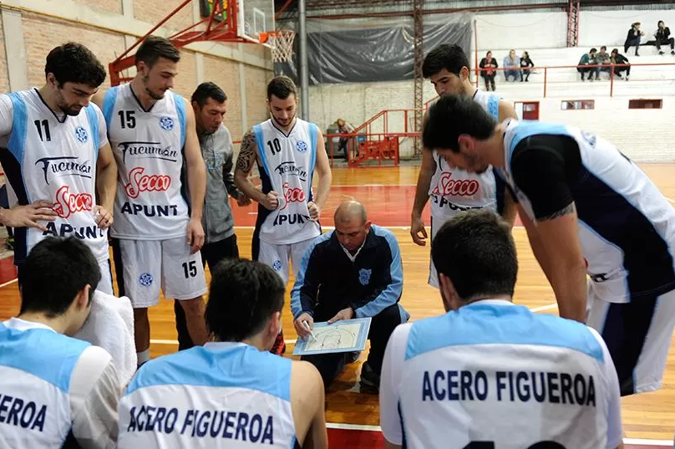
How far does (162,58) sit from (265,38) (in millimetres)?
11625

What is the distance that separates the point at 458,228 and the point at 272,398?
717 mm

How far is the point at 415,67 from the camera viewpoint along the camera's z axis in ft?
70.5

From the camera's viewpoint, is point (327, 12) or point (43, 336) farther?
point (327, 12)

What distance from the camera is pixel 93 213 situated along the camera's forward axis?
3363 mm

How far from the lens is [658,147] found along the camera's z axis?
19.2 meters

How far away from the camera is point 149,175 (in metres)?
3.72

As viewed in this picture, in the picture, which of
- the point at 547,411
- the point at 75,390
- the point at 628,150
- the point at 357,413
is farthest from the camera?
the point at 628,150

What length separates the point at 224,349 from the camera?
5.59 feet

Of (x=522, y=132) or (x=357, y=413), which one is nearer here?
(x=522, y=132)

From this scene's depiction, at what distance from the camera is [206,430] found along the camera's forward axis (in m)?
1.53

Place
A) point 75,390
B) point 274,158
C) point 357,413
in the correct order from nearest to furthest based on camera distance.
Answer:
1. point 75,390
2. point 357,413
3. point 274,158

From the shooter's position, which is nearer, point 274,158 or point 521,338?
point 521,338

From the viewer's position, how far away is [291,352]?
15.0ft

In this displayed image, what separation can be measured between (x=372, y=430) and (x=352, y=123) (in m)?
19.7

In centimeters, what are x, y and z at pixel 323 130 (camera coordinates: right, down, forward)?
(-53, -361, 2274)

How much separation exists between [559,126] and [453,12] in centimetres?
2098

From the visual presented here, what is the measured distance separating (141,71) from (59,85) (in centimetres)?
60

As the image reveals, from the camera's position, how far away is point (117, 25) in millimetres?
12785

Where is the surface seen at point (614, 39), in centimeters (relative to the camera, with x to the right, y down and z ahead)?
(998, -665, 2142)

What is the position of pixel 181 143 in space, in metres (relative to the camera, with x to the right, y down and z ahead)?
(-0.99, -0.52, 3.79)

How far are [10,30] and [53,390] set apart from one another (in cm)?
977

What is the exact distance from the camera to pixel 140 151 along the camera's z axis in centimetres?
368
